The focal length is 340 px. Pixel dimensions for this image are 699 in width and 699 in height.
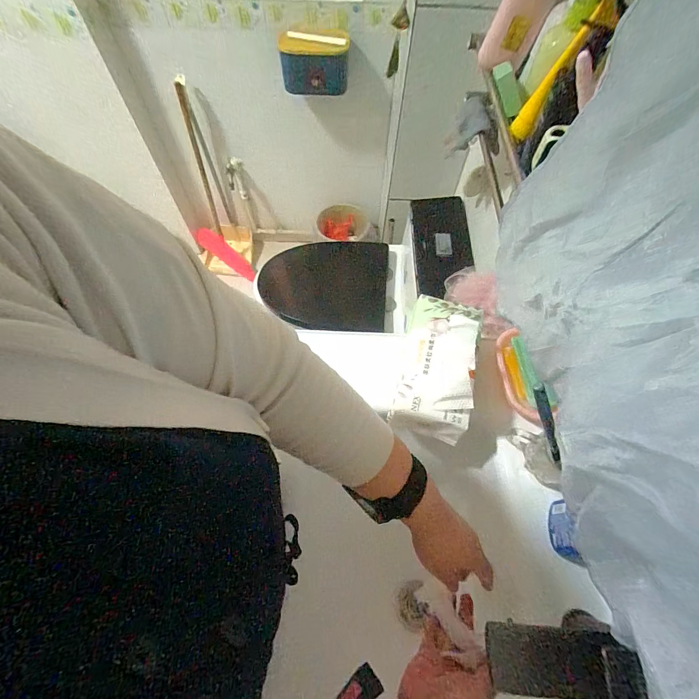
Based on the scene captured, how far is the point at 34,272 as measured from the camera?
5.91 inches

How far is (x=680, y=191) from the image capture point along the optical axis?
0.725 feet

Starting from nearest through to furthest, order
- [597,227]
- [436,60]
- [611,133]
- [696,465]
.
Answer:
1. [696,465]
2. [611,133]
3. [597,227]
4. [436,60]

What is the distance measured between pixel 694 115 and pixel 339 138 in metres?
1.435

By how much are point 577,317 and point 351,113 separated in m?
1.308

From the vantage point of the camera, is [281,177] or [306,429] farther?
[281,177]

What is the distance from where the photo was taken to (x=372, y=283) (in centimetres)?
124.7

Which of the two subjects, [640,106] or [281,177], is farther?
[281,177]

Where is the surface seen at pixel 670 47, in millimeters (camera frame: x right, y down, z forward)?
(197, -185, 208)

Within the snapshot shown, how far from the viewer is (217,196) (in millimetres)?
1955

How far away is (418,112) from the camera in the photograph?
117.4 centimetres

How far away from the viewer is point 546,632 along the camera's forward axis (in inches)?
12.61

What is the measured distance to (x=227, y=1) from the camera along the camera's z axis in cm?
101.6

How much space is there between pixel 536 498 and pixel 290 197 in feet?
5.615

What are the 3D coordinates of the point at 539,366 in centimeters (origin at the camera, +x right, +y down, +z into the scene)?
(23.6, 2.1, 42.3)

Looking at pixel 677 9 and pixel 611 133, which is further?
pixel 611 133

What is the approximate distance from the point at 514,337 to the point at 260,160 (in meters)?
1.610

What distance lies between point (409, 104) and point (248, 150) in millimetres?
839

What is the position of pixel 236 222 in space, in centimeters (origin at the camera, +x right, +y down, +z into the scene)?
(-67.7, -76.2, 205.0)

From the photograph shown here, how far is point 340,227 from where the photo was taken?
1.684 meters

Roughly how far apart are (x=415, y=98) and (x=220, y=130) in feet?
3.207

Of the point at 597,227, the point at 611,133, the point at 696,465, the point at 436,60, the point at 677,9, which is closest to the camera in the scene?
the point at 696,465

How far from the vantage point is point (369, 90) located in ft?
3.873
